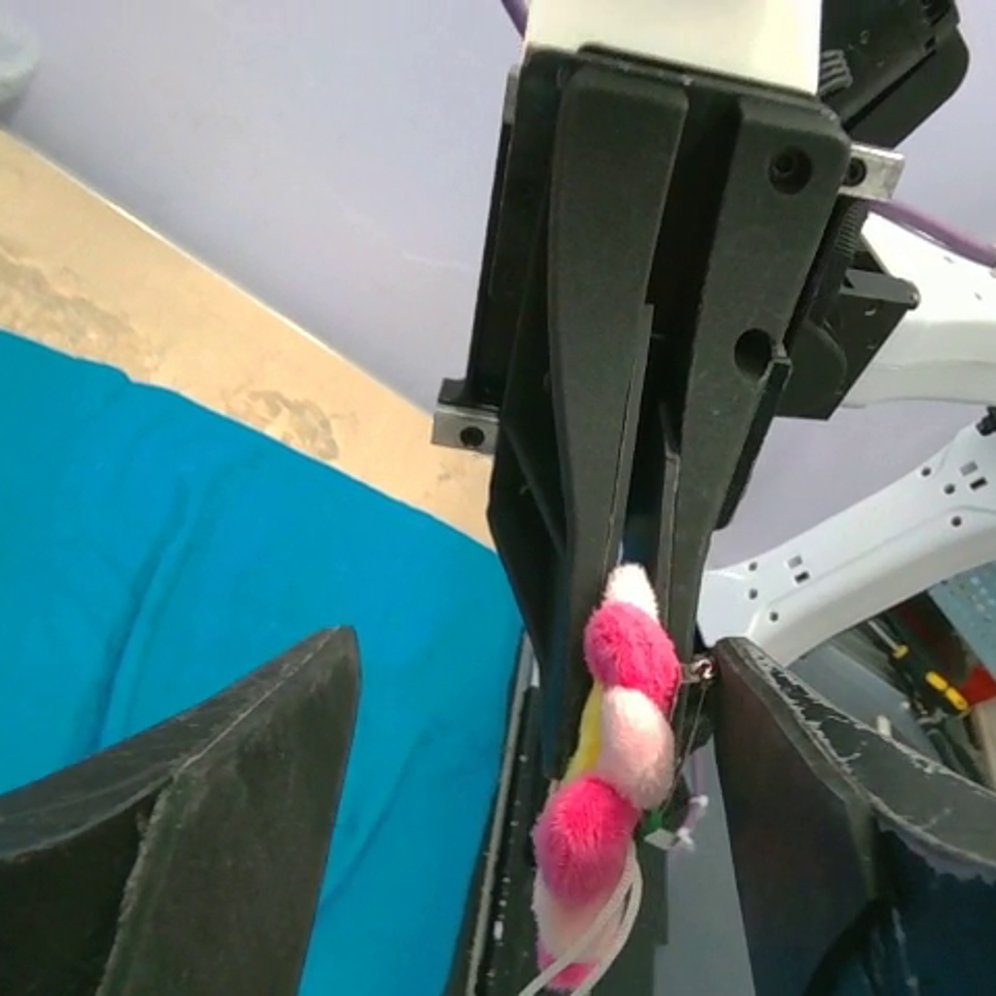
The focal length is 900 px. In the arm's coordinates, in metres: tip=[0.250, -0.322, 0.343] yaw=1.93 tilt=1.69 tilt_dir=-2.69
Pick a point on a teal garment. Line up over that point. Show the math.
Teal garment: pixel (57, 548)
Where the gripper would land: (534, 649)
Offset right in the image ≈ -0.094 m
Offset up in the image ≈ 0.244 m
Image right, in the arm's axes = (cos(yaw), sin(yaw)) = (cos(1.93), sin(1.93)) = (-0.352, 0.936)
Image up, in the arm's axes = (-sin(yaw), cos(yaw)) = (-0.936, -0.352)
Move = offset right × image right + offset up × image up = -0.094 × (-0.352, 0.936) + 0.244 × (-0.936, -0.352) = (-0.195, -0.174) m
Goal = tip + move = (0.250, -0.322) + (-0.195, -0.174) = (0.055, -0.496) m
Length of the move = √((-0.195)² + (-0.174)²) = 0.261 m
Lined up before moving (within 0.02 m)? 0.261 ≥ 0.02, so no
